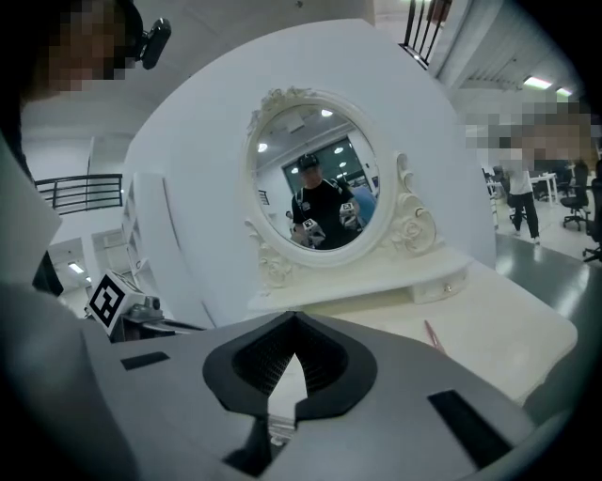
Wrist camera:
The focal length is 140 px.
Along the viewing direction, how far away is the spot at pixel [296, 184] (cm)? Just the number.
50.9
Distance of the spot at pixel [344, 116] from the lens (cm)? Just the number.
37.8
How far does the camera sit from the spot at pixel [178, 193] (cm)? Just the number.
78.7
camera to the spot at pixel [401, 332] distance pls
Give it in cm. Just the number.
25.8
Work out how far the spot at pixel [419, 190] is from the camera's viewpoint. Give it in cm. Just the number.
33.9
What's the depth to the spot at pixel [330, 242] (cm)? Just the number.
50.2
So how far away from us is the spot at pixel [208, 299] in this picture (cm)? Just the number.
86.7
How distant is the spot at pixel [419, 190] from the spot at pixel [178, 193] (cm)? Just the number.
129.4
